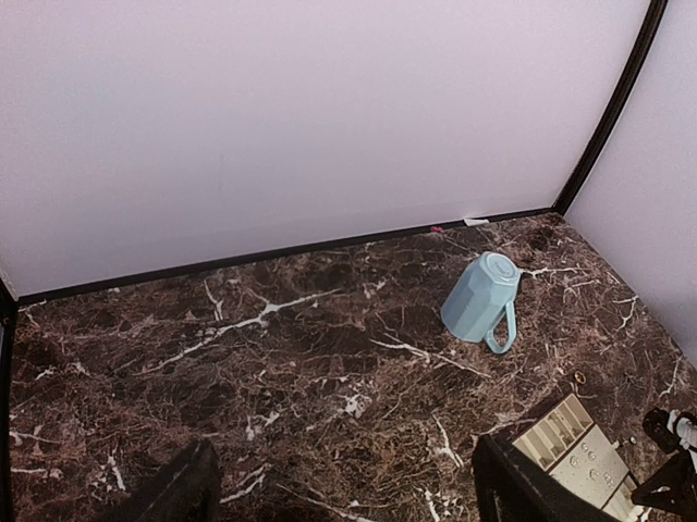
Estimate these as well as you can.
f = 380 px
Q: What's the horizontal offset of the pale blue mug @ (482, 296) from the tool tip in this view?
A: 17.3 centimetres right
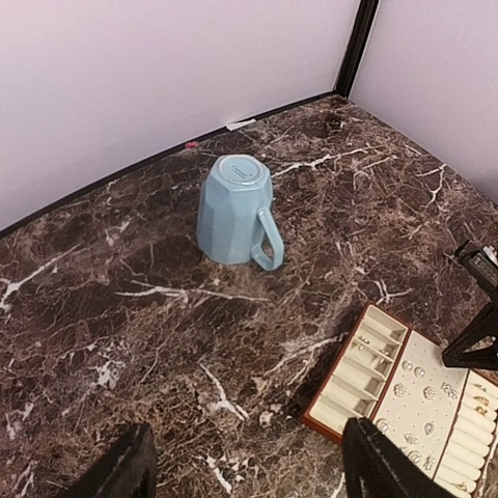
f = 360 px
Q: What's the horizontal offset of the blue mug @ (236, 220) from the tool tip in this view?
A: 1.1 centimetres left
